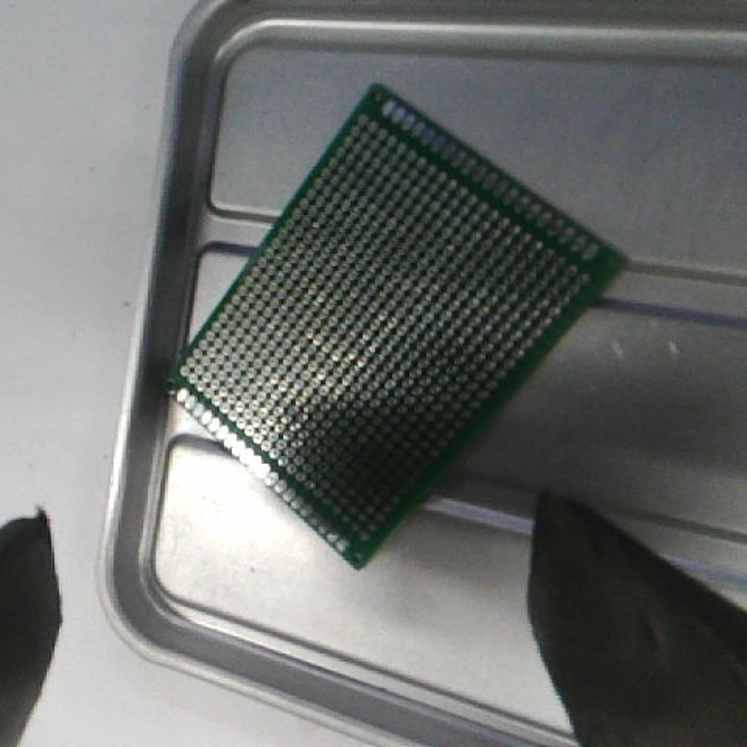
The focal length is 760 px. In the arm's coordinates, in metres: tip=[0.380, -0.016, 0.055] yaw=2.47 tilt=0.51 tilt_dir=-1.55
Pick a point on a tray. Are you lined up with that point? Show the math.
Tray: pixel (634, 112)
Going straight down, the gripper lands at: (370, 514)
Offset right in the image ≈ 0.053 m
Offset up in the image ≈ 0.075 m
Image right, in the arm's axes = (cos(yaw), sin(yaw)) = (cos(2.47), sin(2.47)) = (-0.783, 0.622)
Image up, in the arm's axes = (-sin(yaw), cos(yaw)) = (-0.622, -0.783)
Move = offset right × image right + offset up × image up = 0.053 × (-0.783, 0.622) + 0.075 × (-0.622, -0.783) = (-0.088, -0.026) m
Target = tip + move = (0.380, -0.016) + (-0.088, -0.026) = (0.292, -0.042) m
Length of the move = √((-0.088)² + (-0.026)²) = 0.092 m
Lined up (within 0.02 m)? 0.092 ≥ 0.02, so no
